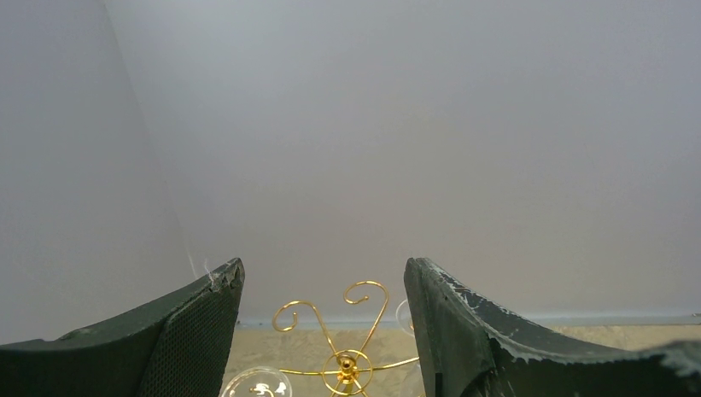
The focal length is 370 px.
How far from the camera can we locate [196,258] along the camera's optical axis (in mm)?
790

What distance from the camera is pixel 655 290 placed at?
0.796 meters

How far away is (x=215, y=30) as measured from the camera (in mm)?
557

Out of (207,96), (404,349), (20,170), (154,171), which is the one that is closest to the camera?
(20,170)

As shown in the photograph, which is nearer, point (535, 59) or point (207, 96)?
point (535, 59)

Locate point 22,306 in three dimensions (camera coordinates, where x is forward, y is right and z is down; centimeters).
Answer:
(41.7, -37.6, 12.3)

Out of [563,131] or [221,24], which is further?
[563,131]

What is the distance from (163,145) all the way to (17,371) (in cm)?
68.6

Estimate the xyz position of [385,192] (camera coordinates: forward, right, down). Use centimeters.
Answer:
(68.7, 6.6, -1.1)

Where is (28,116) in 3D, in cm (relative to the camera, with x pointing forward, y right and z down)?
(43.0, -37.9, -9.6)

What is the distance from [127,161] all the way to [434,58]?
51.8 cm

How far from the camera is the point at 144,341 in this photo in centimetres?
7.7

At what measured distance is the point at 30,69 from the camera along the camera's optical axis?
1.429ft

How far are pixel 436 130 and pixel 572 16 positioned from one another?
0.246 m

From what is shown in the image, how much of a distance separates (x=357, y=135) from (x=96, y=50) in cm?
41.0

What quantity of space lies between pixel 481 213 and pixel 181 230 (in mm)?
603

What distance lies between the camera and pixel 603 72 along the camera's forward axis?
1.840 ft

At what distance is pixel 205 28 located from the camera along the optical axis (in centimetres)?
55.7

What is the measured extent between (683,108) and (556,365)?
763 millimetres

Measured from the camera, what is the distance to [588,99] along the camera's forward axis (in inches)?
22.94

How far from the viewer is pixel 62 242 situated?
1.543 feet

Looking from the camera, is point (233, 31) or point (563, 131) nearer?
point (233, 31)

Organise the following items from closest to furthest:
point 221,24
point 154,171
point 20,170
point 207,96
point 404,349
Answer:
1. point 20,170
2. point 221,24
3. point 207,96
4. point 154,171
5. point 404,349
